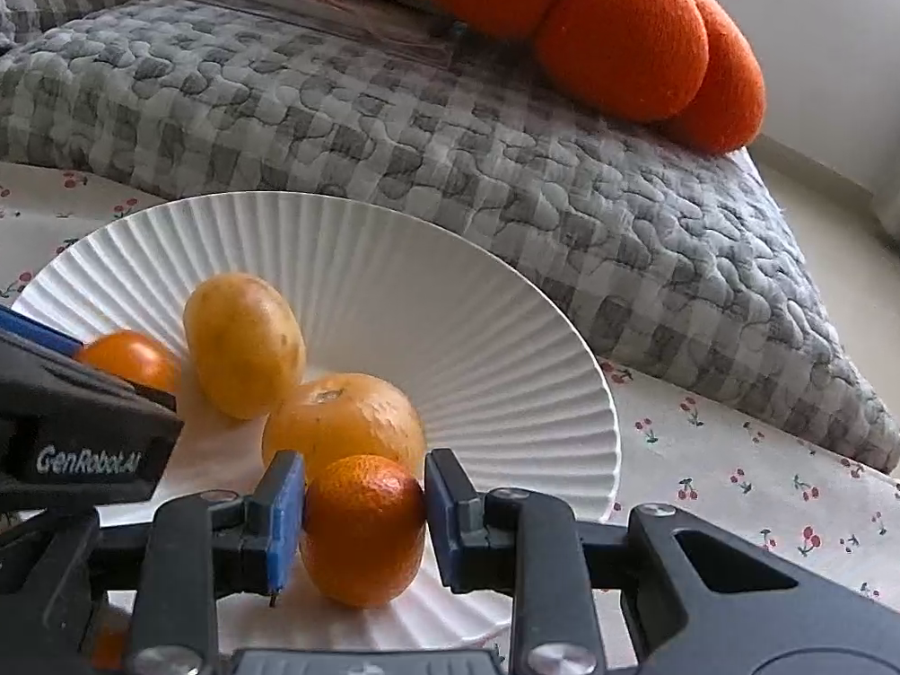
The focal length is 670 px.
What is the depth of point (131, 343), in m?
0.184
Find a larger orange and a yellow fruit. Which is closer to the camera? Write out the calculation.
Larger orange: at (346, 417), depth ≈ 19.1 cm
Yellow fruit: at (245, 343), depth ≈ 21.4 cm
Comparison: 19.1 < 21.4
Closer: larger orange
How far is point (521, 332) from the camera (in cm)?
26.0
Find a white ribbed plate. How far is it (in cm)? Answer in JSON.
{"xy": [458, 278], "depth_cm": 28.0}
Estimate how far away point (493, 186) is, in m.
0.321
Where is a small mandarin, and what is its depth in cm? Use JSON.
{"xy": [364, 530], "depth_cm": 12.7}
